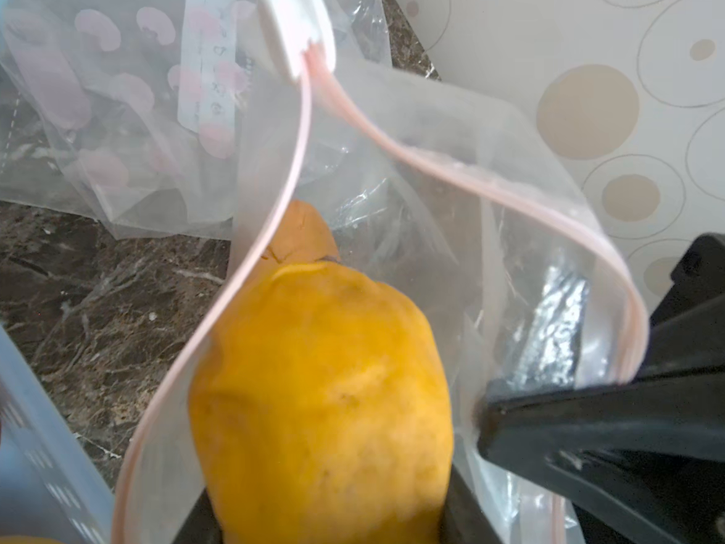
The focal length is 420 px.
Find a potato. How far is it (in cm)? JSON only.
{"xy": [321, 394], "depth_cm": 7.0}
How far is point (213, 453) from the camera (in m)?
0.07
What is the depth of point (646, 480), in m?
0.12
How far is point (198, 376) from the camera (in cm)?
7.9
